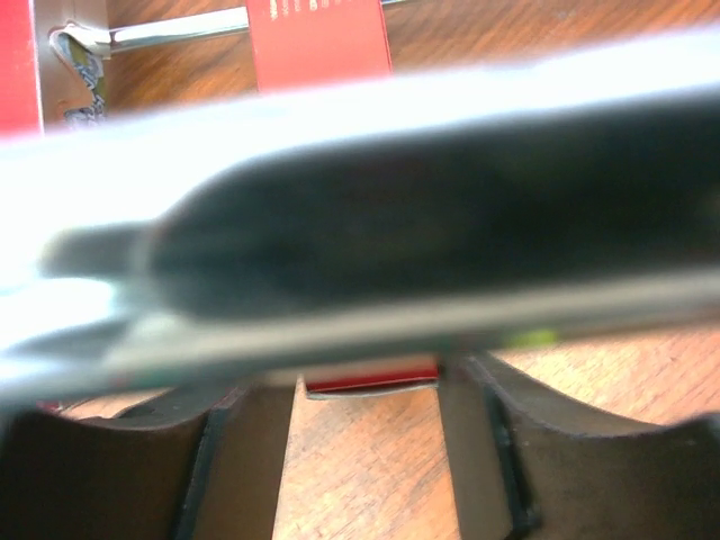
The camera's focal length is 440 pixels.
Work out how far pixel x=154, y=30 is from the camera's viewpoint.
0.188 m

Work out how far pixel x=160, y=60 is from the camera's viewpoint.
0.212 m

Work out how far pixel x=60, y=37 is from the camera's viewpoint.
0.150 m

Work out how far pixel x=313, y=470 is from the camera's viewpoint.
0.204 m

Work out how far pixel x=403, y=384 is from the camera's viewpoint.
0.134 m

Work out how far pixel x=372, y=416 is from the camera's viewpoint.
0.203 m

